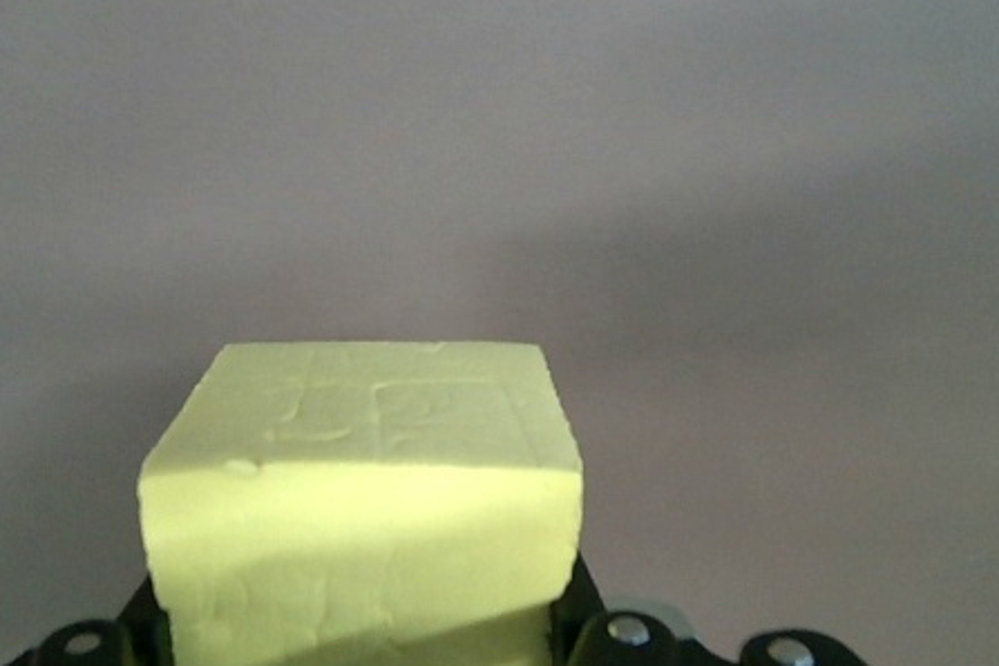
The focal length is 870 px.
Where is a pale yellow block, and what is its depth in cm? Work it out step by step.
Location: (363, 510)
Endpoints: (148, 552), (575, 552)
Apparent size = 575 - 148 = 427 px
Real size ≈ 6.0 cm
Depth = focal length × real size / apparent size = 870 × 6.0 / 427 = 12.2 cm
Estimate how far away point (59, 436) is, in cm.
30.7
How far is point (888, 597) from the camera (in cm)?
34.8
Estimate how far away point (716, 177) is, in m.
0.30
